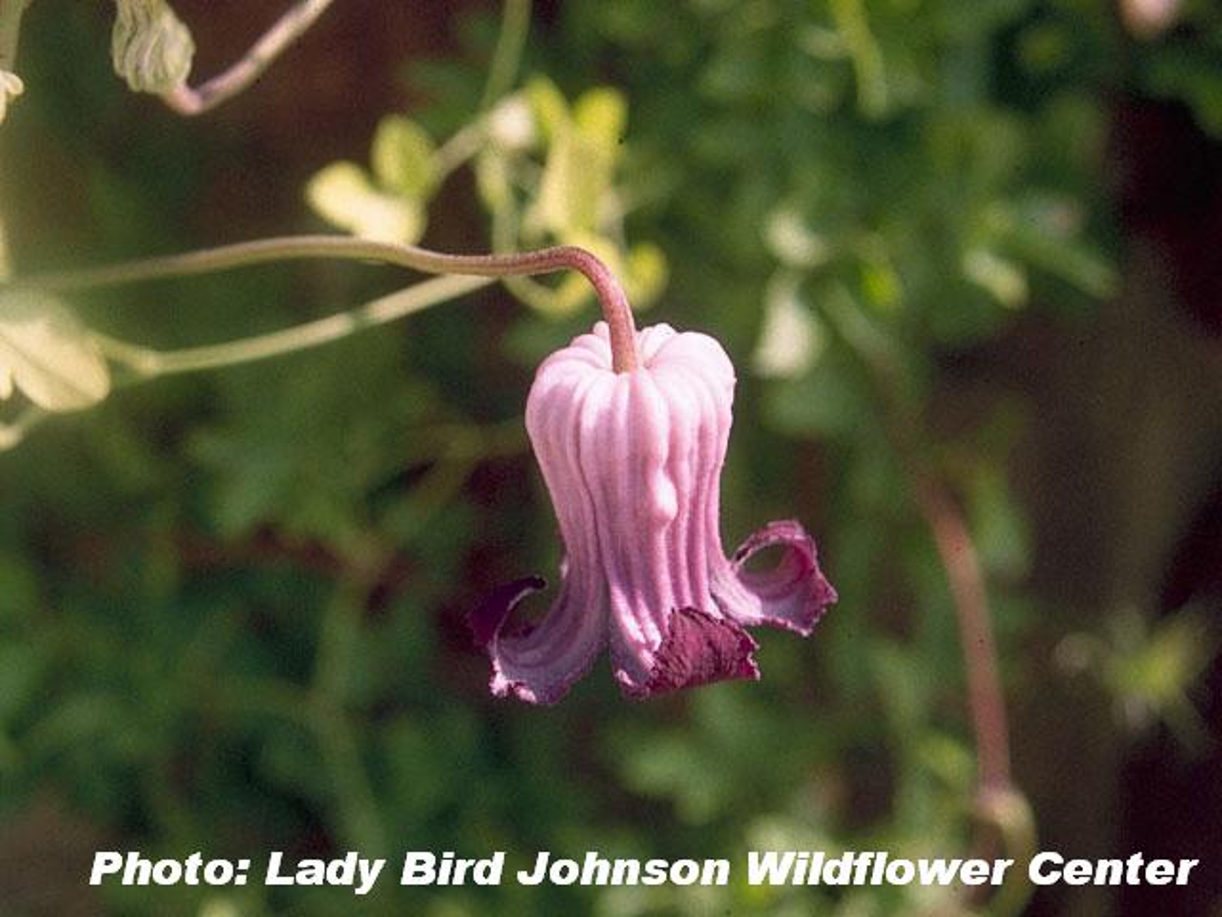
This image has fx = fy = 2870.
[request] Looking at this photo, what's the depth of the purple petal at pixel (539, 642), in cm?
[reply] 19.8 cm
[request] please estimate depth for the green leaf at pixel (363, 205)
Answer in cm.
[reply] 25.4 cm
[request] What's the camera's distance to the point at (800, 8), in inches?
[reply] 10.5 in
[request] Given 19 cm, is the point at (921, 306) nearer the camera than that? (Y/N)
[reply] N
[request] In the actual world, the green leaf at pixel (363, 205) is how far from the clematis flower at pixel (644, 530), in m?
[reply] 0.068 m
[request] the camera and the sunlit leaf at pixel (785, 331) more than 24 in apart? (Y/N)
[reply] N
